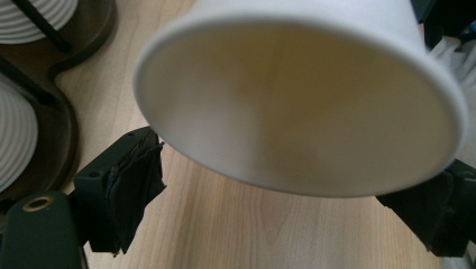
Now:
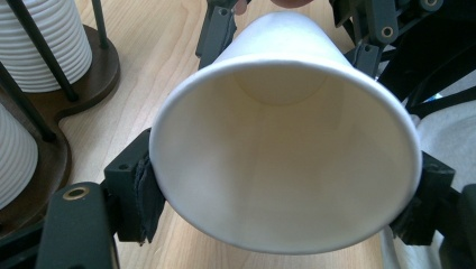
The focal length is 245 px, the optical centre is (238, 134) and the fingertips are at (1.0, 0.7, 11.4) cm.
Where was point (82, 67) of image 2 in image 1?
[66, 7]
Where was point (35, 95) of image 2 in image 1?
[16, 48]
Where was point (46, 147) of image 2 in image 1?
[45, 111]
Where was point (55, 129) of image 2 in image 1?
[51, 89]
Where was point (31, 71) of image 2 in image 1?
[2, 17]
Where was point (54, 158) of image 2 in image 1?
[56, 124]
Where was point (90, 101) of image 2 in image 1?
[86, 50]
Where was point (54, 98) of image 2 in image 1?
[41, 49]
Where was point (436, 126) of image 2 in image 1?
out of view
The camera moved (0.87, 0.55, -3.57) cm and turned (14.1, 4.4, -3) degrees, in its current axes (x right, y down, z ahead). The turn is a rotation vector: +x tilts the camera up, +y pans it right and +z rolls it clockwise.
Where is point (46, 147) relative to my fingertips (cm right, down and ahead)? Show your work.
In image 1: (45, 111)
Lens distortion: small
Corrected for the turn = (45, 111) rotated by (-14.1, -4.4, 3) degrees = (12, 161)
Disparity in x = 12 − 46 = -34 px
Pixels from centre = 12 − 238 = -226 px
Depth = (focal length × move right − pixels from centre × move ahead) / disparity = (245 × 0.87 − (-226) × (-3.57)) / (-34) = (213.15 − 806.82) / (-34) = -593.67 / (-34) = 17.5 cm
Right of the camera ≈ -13.9 cm
Down from the camera ≈ 0.9 cm
Offset = (right, down, depth) − fingertips = (-13.9, 0.9, 17.5) − (1.0, 0.7, 11.4) = (-14.9, 0.2, 6.1) cm
Between the fingers? no
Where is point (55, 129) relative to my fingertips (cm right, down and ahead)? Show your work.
In image 1: (51, 89)
Lens distortion: small
Corrected for the turn = (51, 89) rotated by (-14.1, -4.4, 3) degrees = (25, 138)
Disparity in x = 25 − 55 = -30 px
Pixels from centre = 25 − 238 = -213 px
Depth = (focal length × move right − pixels from centre × move ahead) / disparity = (245 × 0.87 − (-213) × (-3.57)) / (-30) = (213.15 − 760.41) / (-30) = -547.26 / (-30) = 18.2 cm
Right of the camera = (x − centre x) × depth / focal length = (55 − 238) × 18.2 / 245 = -13.6 cm
Down from the camera = (y − centre y) × depth / focal length = (129 − 134) × 18.2 / 245 = -0.4 cm
Offset = (right, down, depth) − fingertips = (-13.6, -0.4, 18.2) − (1.0, 0.7, 11.4) = (-14.6, -1.1, 6.8) cm
Between the fingers? no
